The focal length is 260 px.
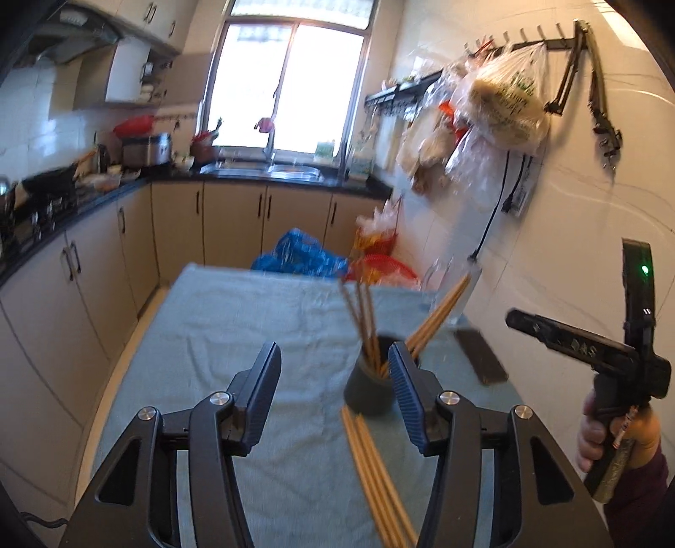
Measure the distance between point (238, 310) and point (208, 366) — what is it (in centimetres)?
14.7

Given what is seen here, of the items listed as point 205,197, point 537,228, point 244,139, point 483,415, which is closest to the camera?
point 483,415

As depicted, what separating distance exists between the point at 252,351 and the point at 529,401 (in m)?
0.663

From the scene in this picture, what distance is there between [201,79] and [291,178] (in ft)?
3.806

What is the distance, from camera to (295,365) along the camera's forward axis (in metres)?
0.396

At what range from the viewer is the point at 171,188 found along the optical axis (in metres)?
1.203

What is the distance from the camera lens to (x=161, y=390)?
0.928ft

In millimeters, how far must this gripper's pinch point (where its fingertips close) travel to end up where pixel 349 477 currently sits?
238

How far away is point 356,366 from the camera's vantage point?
0.320 m

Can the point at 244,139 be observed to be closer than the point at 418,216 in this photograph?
No

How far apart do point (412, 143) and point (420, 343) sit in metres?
1.042

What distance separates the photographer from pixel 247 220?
1395 millimetres

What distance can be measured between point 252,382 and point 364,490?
268 millimetres

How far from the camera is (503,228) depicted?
0.632m

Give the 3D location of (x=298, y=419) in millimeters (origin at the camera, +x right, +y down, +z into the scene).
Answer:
(-51, 187, 312)

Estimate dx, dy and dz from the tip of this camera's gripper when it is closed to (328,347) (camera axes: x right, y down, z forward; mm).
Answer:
(-12, 82, 315)

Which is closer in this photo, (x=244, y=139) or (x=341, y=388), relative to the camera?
(x=341, y=388)

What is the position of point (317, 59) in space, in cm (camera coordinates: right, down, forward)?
(-14.1, -167.4, 142.6)

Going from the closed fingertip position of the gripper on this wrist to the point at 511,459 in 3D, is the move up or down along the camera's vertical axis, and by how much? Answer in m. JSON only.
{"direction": "down", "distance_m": 0.018}

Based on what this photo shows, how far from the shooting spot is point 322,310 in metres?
0.534

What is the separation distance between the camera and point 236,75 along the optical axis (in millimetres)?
1401

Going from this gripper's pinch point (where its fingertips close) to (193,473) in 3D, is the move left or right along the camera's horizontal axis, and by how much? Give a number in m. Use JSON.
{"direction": "left", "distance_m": 0.036}

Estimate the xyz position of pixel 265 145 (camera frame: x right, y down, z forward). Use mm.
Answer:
(-534, -1029, 1724)

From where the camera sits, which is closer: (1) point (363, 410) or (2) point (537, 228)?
(1) point (363, 410)

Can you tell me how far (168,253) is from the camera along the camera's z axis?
1.407 meters

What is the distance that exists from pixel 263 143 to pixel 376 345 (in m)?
1.887

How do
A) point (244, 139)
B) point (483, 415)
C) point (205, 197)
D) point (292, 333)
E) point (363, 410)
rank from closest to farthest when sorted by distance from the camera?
point (483, 415) < point (363, 410) < point (292, 333) < point (205, 197) < point (244, 139)
